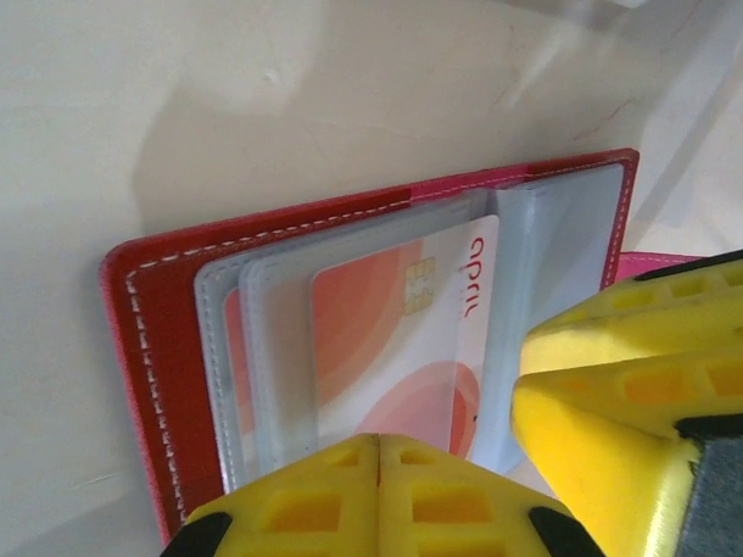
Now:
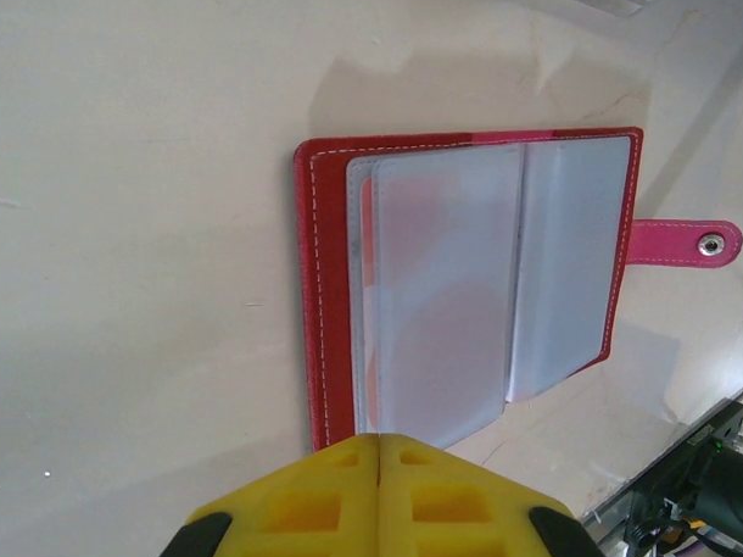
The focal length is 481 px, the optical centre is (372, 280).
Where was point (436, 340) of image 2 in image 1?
hidden
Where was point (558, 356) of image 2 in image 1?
hidden
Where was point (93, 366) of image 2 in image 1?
out of view
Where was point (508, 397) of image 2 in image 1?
hidden
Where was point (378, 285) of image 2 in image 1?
[265, 427]
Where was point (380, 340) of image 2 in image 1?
hidden
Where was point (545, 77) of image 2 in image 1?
[520, 93]
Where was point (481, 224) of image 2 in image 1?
[423, 313]
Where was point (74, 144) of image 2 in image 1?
out of view
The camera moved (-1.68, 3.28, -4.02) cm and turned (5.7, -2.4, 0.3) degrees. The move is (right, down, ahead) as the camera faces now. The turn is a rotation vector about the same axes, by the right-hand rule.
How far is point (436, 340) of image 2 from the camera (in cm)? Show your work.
Same point in image 1: hidden, so can't triangulate
Estimated depth ≈ 14.1 cm
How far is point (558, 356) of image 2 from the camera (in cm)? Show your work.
Same point in image 1: hidden, so can't triangulate
Estimated depth ≈ 18.7 cm
